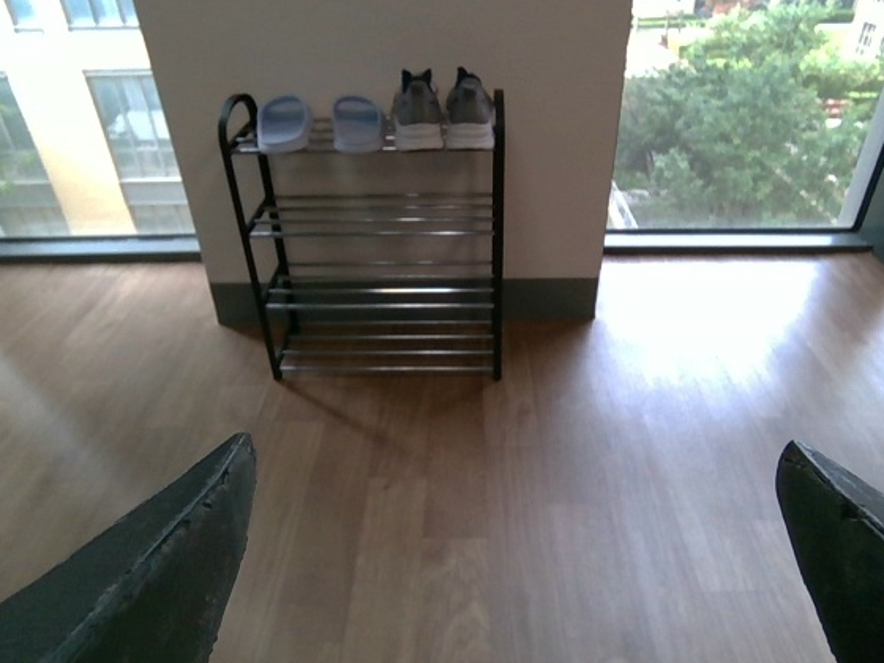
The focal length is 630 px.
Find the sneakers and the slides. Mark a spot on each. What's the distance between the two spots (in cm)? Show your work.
Sneakers: pixel (420, 111), depth: about 117.5 cm
Slides: pixel (281, 125), depth: about 119.3 cm
Offset in the image plane: about 26.7 cm
Depth offset = 119.3 - 117.5 = 1.8 cm
Distance = sqrt(offset in the image plane^2 + depth offset^2) = sqrt(26.7^2 + 1.8^2) = 26.8 cm
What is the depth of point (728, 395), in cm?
124.7
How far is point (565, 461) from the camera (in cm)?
110.3
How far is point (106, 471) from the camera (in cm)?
111.0
